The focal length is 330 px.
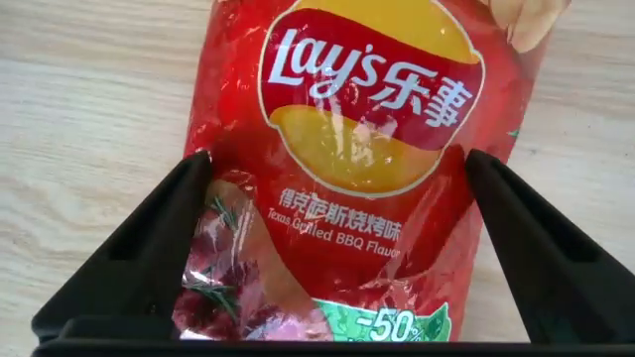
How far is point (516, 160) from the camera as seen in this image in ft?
0.570

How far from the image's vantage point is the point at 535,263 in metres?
0.082

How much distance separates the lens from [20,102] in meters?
0.200

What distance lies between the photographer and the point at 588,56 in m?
0.180

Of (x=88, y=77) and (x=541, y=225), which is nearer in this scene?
(x=541, y=225)

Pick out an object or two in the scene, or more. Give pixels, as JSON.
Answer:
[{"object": "red chip bag", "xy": [367, 99]}]

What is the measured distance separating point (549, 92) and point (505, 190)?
121 millimetres

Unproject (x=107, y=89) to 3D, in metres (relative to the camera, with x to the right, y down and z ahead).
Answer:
(-0.127, -0.054, 0.196)

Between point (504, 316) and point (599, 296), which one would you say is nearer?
point (599, 296)

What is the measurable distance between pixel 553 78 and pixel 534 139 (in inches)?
1.48

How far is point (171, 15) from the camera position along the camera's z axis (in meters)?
0.201

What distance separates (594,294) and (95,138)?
0.231 metres

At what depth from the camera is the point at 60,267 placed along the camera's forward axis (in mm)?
181

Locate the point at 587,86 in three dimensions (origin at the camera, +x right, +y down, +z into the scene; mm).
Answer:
(149, -50, 177)

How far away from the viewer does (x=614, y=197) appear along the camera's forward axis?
0.165m

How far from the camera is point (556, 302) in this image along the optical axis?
0.074 meters

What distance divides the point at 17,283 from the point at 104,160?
0.273 feet
